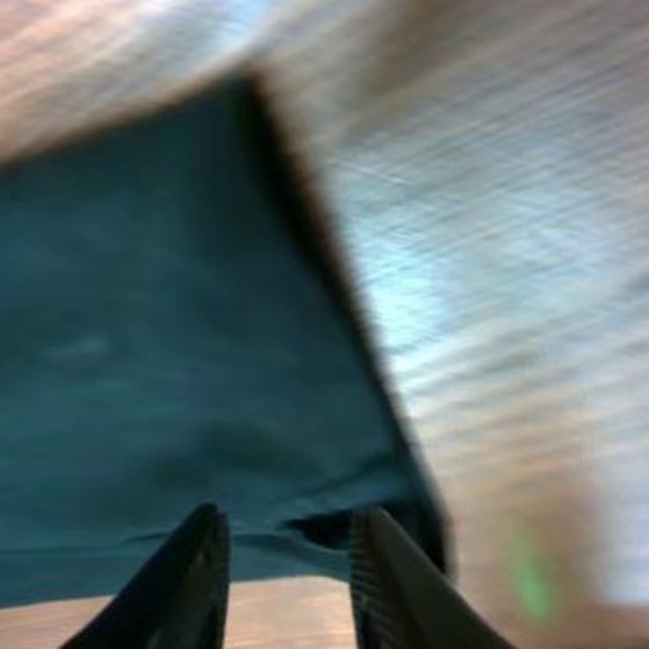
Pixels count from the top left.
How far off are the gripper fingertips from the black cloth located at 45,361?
around 8.8 centimetres
